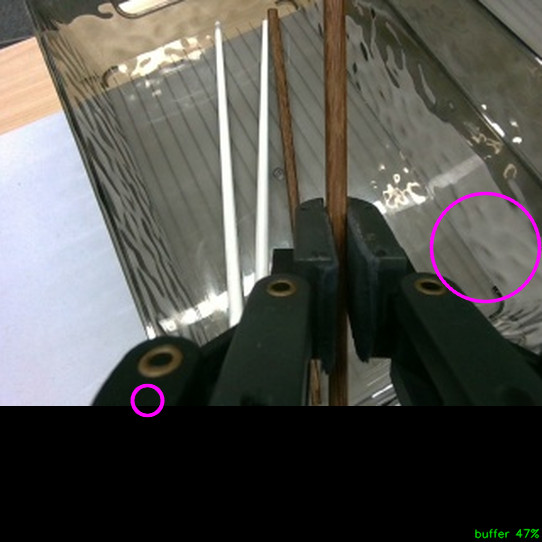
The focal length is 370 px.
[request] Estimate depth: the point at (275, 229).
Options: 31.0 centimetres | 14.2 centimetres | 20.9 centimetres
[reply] 20.9 centimetres
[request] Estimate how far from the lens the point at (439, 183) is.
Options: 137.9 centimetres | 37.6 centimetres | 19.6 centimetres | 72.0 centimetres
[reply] 19.6 centimetres
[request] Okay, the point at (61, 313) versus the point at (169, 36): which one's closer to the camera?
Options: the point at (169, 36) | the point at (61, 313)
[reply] the point at (61, 313)
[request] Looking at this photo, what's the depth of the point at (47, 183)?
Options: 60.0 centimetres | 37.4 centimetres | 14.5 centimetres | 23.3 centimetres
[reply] 23.3 centimetres
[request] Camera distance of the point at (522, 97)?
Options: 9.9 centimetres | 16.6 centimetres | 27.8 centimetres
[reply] 16.6 centimetres
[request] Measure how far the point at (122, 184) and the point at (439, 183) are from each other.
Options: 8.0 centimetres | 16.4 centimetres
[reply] 16.4 centimetres
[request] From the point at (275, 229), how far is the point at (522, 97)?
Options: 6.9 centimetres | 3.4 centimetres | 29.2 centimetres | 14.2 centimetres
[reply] 14.2 centimetres
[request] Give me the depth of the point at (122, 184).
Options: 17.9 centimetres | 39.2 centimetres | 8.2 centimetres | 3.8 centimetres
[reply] 17.9 centimetres
